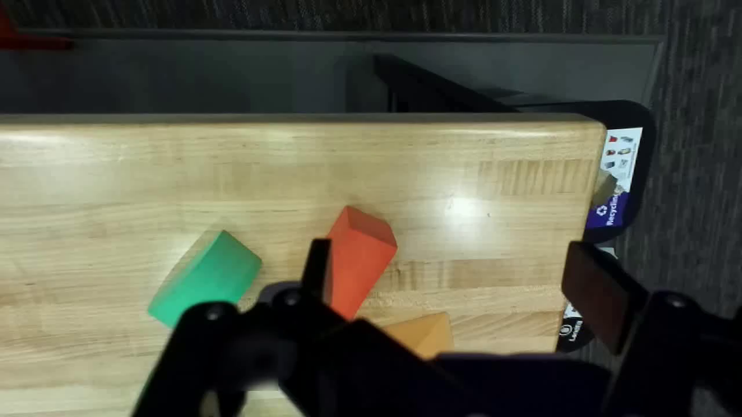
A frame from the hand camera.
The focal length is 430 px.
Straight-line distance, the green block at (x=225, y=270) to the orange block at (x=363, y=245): 3.7 in.
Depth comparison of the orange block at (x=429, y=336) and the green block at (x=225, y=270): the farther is the orange block.
